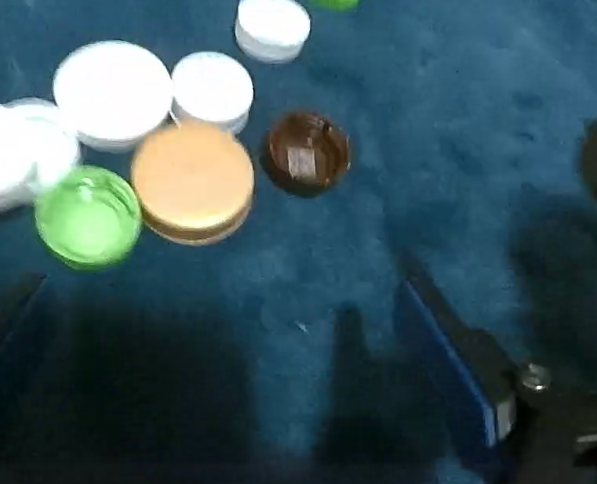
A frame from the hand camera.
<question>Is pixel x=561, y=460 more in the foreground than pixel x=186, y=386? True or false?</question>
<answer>True.</answer>
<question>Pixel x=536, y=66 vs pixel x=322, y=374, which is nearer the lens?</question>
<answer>It's pixel x=322, y=374.</answer>
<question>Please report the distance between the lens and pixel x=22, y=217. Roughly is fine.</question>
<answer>About 132 millimeters from the camera.</answer>
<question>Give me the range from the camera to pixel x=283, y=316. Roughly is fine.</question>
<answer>149 millimeters.</answer>
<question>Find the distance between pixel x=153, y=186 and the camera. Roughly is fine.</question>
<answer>Close to 141 millimeters.</answer>
